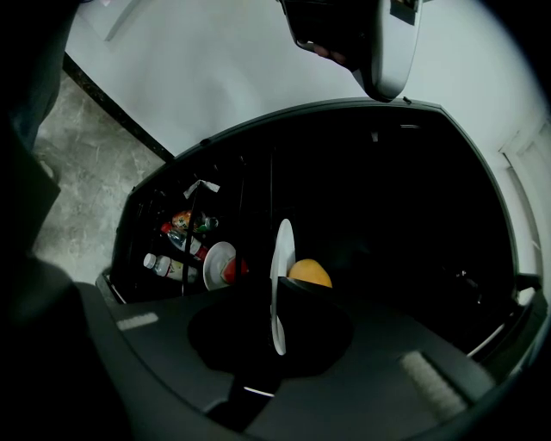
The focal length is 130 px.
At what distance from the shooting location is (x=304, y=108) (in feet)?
0.568

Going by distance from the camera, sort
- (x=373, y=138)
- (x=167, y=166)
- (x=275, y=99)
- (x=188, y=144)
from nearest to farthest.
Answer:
1. (x=373, y=138)
2. (x=167, y=166)
3. (x=275, y=99)
4. (x=188, y=144)

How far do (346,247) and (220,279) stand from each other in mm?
379

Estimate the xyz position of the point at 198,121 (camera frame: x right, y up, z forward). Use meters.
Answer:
(-0.318, 0.390, 0.405)

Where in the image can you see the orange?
(309, 273)

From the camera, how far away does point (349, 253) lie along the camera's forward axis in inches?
14.27

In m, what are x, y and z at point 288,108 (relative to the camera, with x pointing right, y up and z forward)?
(0.020, 0.189, 0.185)

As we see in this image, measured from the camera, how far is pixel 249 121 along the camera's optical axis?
0.205m

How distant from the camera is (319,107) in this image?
165 millimetres

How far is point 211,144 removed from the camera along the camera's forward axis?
0.221m

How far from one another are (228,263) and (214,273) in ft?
0.191

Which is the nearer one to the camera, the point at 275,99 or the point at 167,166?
the point at 167,166

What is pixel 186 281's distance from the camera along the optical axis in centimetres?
22.7

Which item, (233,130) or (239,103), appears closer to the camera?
(233,130)

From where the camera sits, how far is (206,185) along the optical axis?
32.0 centimetres

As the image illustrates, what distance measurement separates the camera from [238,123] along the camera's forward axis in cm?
43.5

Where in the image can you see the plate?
(280, 259)

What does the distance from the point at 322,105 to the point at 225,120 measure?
422 mm

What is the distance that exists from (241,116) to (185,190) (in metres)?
0.343
